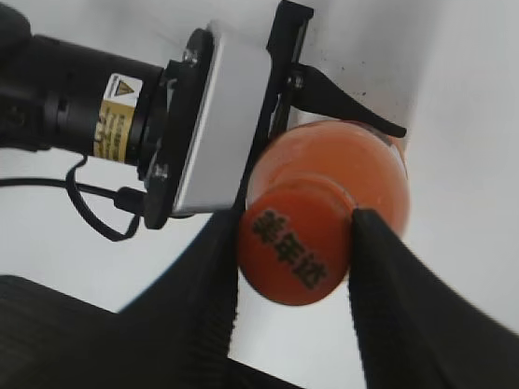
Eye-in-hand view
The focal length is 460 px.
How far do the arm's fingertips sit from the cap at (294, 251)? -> Approx. 0.013 metres.
